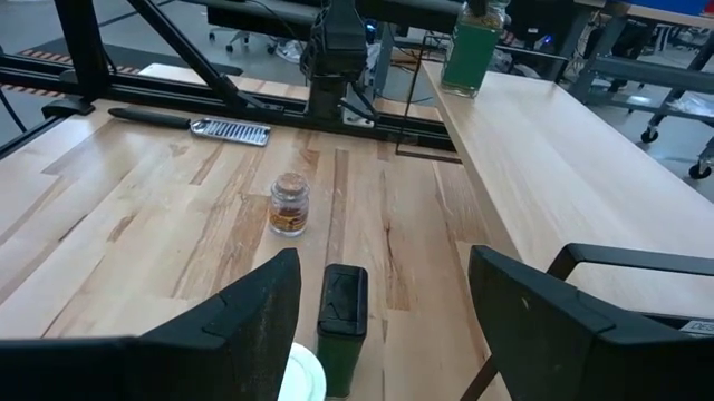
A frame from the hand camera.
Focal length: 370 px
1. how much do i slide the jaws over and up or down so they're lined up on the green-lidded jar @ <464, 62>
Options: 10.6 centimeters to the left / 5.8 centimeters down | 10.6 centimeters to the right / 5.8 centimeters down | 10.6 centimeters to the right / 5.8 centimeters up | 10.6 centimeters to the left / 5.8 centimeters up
10.6 centimeters to the right / 5.8 centimeters up
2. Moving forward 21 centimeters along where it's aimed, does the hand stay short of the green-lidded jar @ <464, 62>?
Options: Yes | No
Yes
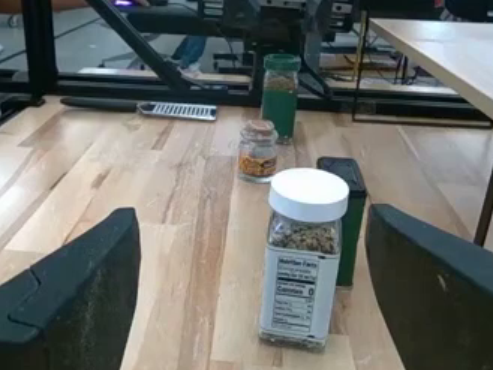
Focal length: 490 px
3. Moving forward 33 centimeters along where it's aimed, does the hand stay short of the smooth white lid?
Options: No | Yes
No
